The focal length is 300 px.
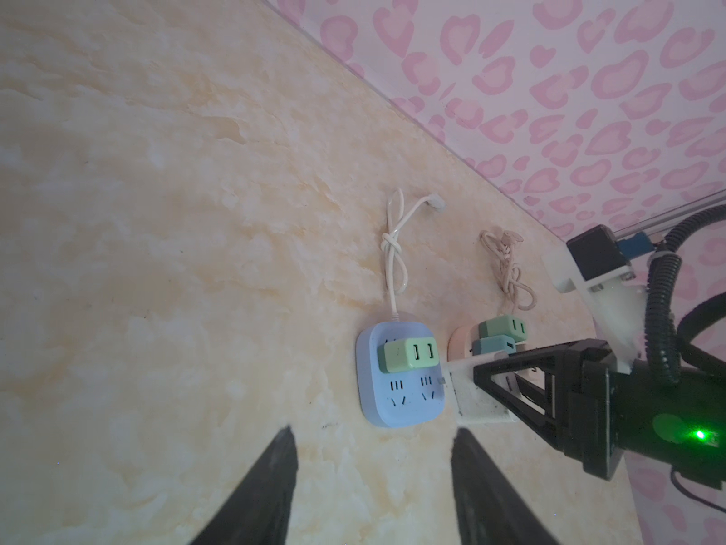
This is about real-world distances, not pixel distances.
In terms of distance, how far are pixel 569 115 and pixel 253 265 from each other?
23.26 inches

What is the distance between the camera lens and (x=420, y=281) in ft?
1.38

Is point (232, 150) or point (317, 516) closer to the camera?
point (317, 516)

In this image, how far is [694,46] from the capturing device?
16.84 inches

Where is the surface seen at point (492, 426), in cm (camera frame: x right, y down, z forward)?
(17.6, 19.6, 40.9)

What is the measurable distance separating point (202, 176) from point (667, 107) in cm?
72.3

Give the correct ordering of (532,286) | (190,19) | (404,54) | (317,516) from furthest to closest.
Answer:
(532,286)
(404,54)
(190,19)
(317,516)

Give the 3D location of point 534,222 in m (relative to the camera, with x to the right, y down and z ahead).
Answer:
(0.404, -0.110, 0.702)

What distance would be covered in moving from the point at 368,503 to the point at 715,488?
0.794 ft

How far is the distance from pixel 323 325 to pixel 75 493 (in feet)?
0.65

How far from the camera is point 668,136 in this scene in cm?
54.0

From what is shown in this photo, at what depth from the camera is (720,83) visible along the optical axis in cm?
46.1

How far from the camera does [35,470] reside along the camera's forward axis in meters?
0.18

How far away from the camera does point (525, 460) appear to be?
42.5 centimetres

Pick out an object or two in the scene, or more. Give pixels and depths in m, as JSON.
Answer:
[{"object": "strip", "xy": [386, 410], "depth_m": 0.290}]

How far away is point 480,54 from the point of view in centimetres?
47.3

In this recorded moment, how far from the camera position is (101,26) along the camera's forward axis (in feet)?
0.94

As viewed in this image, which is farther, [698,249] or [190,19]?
[698,249]
